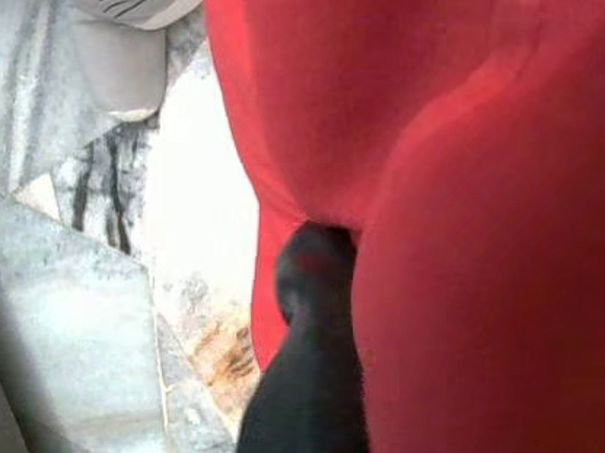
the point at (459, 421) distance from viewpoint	65 millimetres
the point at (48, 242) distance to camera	824 millimetres
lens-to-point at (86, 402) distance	823 millimetres
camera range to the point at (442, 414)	66 millimetres
